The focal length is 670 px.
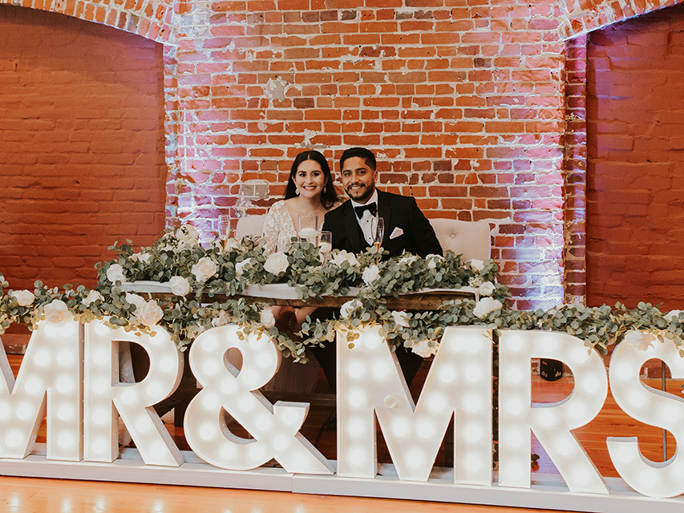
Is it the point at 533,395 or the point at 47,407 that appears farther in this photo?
the point at 533,395

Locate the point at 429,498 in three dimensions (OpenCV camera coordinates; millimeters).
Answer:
(253, 700, 1933)

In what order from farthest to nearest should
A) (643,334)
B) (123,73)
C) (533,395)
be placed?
(123,73) > (533,395) > (643,334)

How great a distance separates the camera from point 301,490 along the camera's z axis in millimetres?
1982

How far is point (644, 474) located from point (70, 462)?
1692mm

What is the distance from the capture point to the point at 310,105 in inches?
143

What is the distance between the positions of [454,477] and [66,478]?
120cm

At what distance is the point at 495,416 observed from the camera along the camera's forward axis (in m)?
2.03

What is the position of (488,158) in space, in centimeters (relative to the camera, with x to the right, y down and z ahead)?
(78, -52, 354)

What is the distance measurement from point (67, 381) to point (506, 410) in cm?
133

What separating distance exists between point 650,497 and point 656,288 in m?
2.01

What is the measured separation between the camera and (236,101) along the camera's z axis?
12.1 ft

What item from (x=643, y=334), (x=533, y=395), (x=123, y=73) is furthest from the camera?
(x=123, y=73)

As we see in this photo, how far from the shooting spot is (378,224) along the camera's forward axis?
7.55 ft

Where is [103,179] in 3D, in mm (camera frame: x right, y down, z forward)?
(-1445, -465, 4008)

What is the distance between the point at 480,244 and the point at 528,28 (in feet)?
3.85

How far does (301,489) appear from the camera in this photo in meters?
1.98

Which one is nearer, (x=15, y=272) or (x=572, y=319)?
(x=572, y=319)

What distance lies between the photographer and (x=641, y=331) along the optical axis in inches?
71.9

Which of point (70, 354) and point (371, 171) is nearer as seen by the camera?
point (70, 354)

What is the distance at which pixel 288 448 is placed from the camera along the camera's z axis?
1994mm

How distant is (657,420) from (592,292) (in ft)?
6.41

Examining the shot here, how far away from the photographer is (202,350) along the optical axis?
2.01 m
